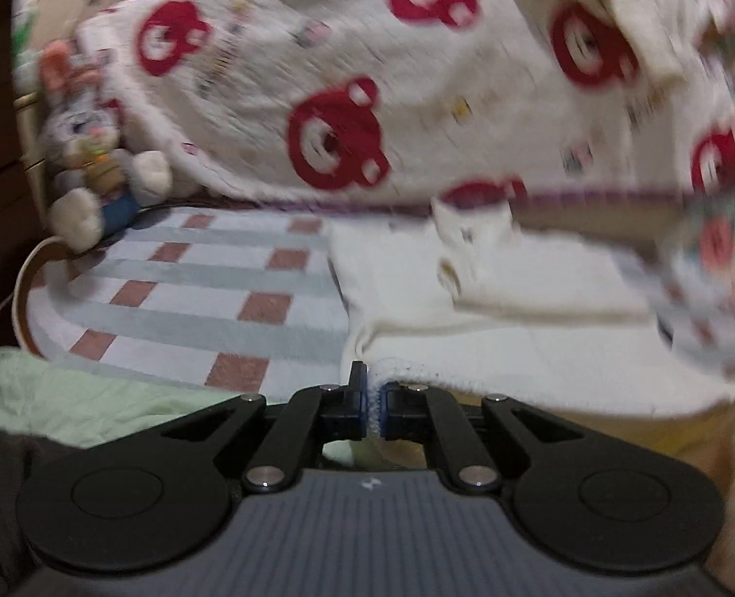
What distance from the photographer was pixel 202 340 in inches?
17.71

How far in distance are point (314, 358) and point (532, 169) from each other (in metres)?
0.61

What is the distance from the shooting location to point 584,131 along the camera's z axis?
2.068ft

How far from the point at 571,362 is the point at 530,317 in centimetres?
9.3

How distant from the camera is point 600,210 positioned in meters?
0.72

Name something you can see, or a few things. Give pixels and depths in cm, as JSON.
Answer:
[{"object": "stuffed rabbit", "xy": [89, 147], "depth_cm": 53.8}, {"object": "bear-print quilt", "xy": [365, 85], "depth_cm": 63.6}, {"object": "pale green sheet", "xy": [65, 398], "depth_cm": 29.9}, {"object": "bed", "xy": [210, 297], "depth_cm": 52.5}, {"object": "cream hoodie", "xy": [534, 355], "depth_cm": 44.2}]

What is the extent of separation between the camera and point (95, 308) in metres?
0.48

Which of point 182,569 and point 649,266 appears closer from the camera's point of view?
point 182,569

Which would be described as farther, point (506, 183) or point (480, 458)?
point (506, 183)

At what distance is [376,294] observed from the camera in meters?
0.51

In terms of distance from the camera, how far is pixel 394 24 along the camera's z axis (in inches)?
22.50

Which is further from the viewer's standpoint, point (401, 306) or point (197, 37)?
point (197, 37)

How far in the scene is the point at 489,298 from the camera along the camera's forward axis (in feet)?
1.61

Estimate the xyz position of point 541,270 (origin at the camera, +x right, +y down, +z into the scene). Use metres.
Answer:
(0.294, -0.046, 0.567)

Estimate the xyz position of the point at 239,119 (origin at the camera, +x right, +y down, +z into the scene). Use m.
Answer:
(-0.281, -0.391, 0.693)

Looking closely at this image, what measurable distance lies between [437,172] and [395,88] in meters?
0.20

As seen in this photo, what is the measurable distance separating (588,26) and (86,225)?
1097 millimetres

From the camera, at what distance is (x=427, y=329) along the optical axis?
47.1 cm
